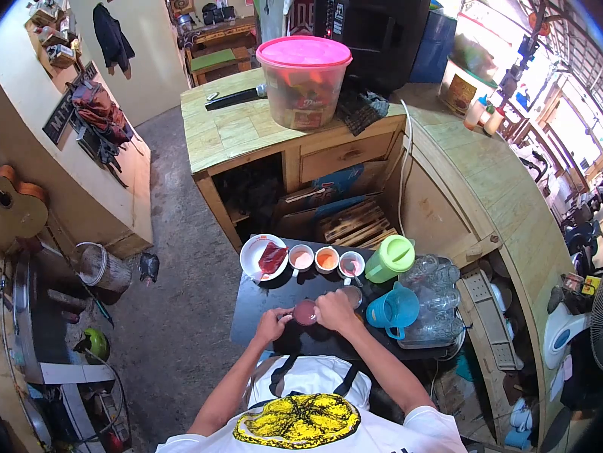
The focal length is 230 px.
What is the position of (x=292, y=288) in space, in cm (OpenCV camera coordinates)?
(-2.9, 20.8, 76.4)

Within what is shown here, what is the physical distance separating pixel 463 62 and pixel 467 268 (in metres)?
0.833

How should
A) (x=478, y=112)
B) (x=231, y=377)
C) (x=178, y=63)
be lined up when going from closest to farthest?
(x=231, y=377)
(x=478, y=112)
(x=178, y=63)

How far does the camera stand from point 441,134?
691mm

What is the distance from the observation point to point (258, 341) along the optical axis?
0.518 meters

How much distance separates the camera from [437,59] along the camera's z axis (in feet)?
2.364

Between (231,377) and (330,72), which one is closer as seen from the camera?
(231,377)

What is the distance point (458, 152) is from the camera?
65.9cm

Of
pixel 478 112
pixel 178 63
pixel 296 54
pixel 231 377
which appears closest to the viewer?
pixel 231 377

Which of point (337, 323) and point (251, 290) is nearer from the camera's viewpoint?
point (337, 323)

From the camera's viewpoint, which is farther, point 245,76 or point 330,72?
point 245,76

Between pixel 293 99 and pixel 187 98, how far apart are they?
514mm

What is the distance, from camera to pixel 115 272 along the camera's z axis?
122.3cm

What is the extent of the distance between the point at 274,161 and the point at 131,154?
1466mm

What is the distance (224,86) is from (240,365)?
3.168ft

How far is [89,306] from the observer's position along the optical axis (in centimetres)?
116.4

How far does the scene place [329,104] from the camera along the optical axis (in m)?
0.596

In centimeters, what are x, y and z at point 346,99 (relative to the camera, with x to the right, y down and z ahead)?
(16.4, -45.9, 73.8)

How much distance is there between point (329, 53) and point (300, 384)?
82.7 centimetres

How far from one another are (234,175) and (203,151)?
6.75 inches

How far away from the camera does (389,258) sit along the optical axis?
1.974ft

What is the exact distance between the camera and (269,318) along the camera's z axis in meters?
0.584

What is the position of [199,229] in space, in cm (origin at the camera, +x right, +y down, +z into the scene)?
(-75.8, 2.3, 160.8)
